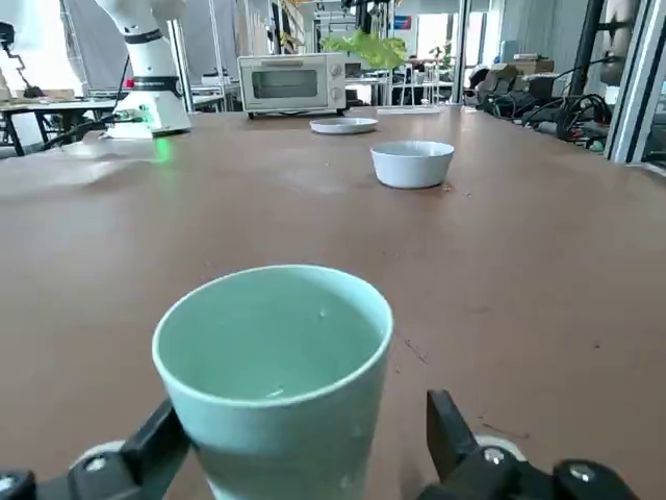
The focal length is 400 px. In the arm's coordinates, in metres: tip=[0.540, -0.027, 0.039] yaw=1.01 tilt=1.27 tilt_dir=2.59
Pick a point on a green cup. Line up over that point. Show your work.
Green cup: pixel (272, 370)
Spot straight below the gripper: (317, 468)
Offset right in the image ~ -0.017 m
Offset up in the image ~ 0.010 m
Image right, in the arm's axes = (cos(yaw), sin(yaw)) = (cos(1.01), sin(1.01)) = (0.532, 0.847)
Image up, in the arm's axes = (-sin(yaw), cos(yaw)) = (-0.847, 0.532)
Move = offset right * image right + offset up * image up = -0.017 * (0.532, 0.847) + 0.010 * (-0.847, 0.532) = (-0.018, -0.009) m
New position = tip + move = (0.540, -0.027) + (-0.018, -0.009) = (0.522, -0.036) m
Distance to move = sqrt((-0.018)**2 + (-0.009)**2) = 0.02012 m
Lined up before the move (within 0.02 m)? 0.02012 >= 0.02, so no
